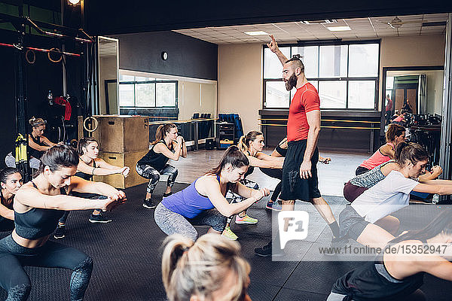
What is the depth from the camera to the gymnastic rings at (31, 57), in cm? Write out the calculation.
Edge pixels: (30, 49), (30, 64)
True size across the view ≈ 20.3 cm
Apparent size = 64 - 49 = 15 px
Focal length ≈ 420 px
Depth = focal length * true size / apparent size = 420 * 20.3 / 15 = 568.4 cm
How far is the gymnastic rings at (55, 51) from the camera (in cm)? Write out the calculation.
Edge pixels: (47, 55), (63, 55)
True size across the view ≈ 21.8 cm
Apparent size = 63 - 47 = 16 px
Depth = focal length * true size / apparent size = 420 * 21.8 / 16 = 572.2 cm
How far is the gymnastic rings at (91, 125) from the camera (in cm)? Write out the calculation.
Edge pixels: (90, 116), (90, 132)
True size across the view ≈ 24.5 cm
Apparent size = 132 - 116 = 16 px
Depth = focal length * true size / apparent size = 420 * 24.5 / 16 = 643.1 cm
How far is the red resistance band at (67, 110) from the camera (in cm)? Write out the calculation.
Edge pixels: (54, 97), (69, 120)
True size across the view ≈ 40.9 cm
Apparent size = sqrt((69 - 54)^2 + (120 - 97)^2) = 27 px
Depth = focal length * true size / apparent size = 420 * 40.9 / 27 = 636.2 cm
